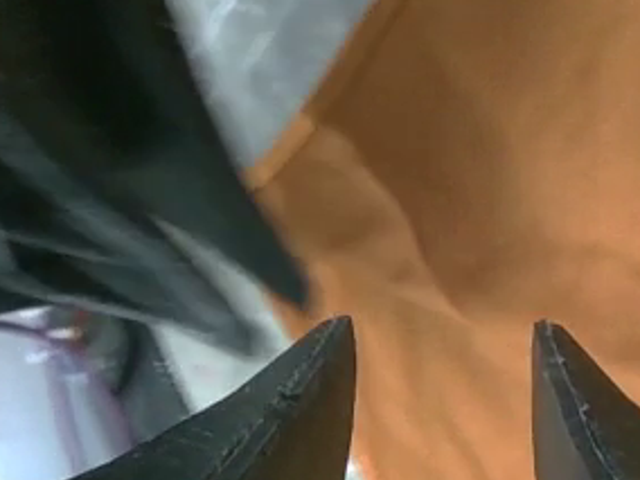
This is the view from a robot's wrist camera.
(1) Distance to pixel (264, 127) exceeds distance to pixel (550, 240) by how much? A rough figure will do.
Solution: That's about 134 millimetres.
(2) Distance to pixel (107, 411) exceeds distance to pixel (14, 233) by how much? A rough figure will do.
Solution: That's about 335 millimetres.
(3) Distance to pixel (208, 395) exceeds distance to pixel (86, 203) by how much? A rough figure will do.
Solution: That's about 238 millimetres.
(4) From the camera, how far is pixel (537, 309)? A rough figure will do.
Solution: Around 255 millimetres.
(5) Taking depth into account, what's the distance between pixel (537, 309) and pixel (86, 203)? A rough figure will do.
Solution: I get 126 millimetres.
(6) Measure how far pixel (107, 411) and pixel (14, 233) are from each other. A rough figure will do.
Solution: About 356 millimetres apart.
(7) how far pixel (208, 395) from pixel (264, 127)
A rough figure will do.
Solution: I get 161 millimetres.
